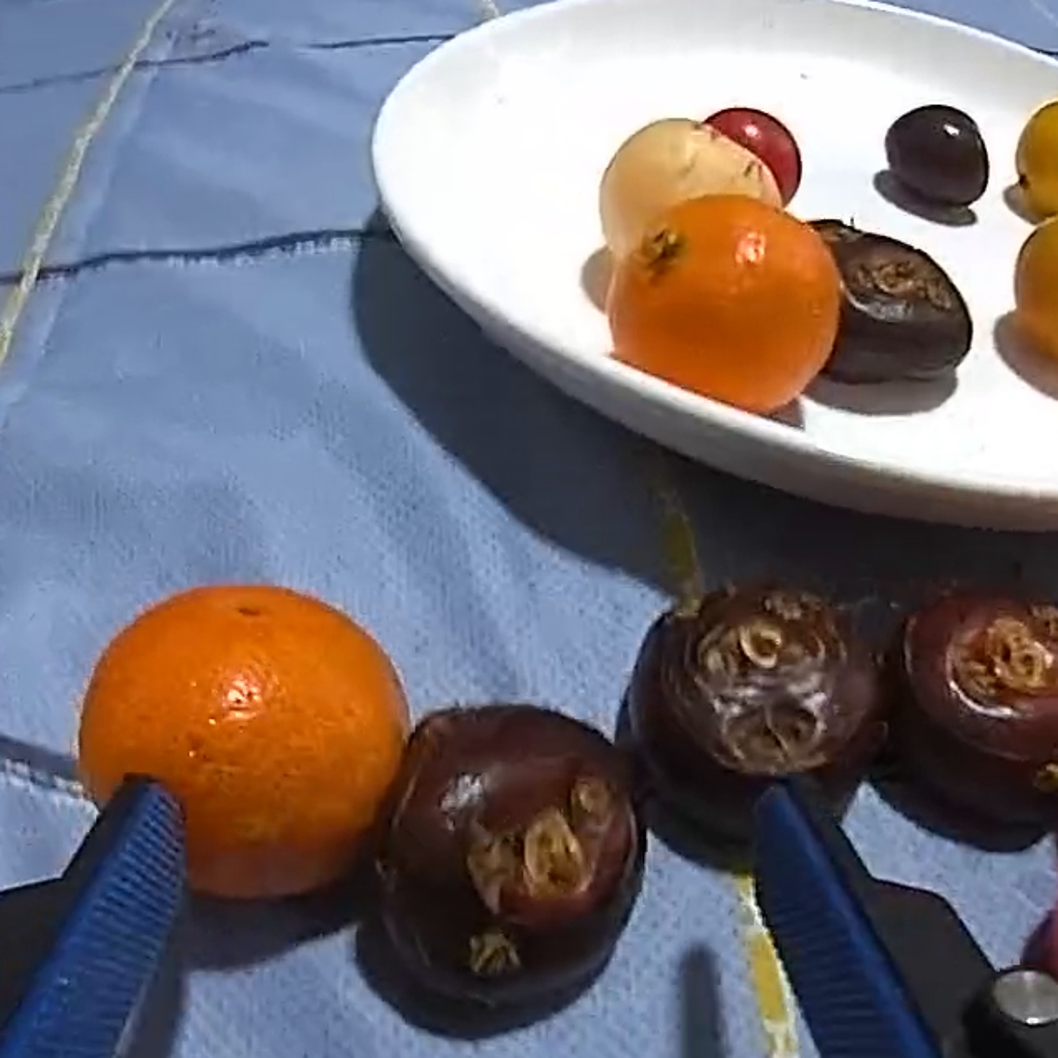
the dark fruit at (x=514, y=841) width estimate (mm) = 36
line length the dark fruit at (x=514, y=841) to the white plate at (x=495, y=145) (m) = 0.209
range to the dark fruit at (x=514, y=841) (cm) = 12.5
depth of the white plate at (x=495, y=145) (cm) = 27.2
